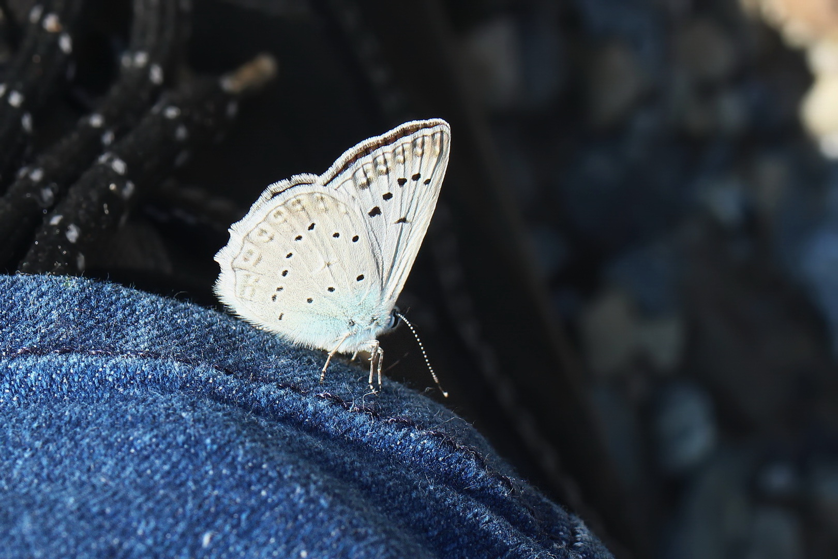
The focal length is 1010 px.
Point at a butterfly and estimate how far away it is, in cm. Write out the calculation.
Position in the image: (337, 245)
Endpoints: (262, 327), (447, 124)
Size in pixels = √((447 − 262)² + (327 − 124)²) = 275 px
True size ≈ 2.4 cm
Depth = focal length × true size ÷ size in pixels = 1010 × 2.4 ÷ 275 = 8.8 cm
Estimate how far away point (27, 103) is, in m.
0.088
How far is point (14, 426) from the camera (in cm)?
6.9
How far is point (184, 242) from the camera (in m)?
0.095
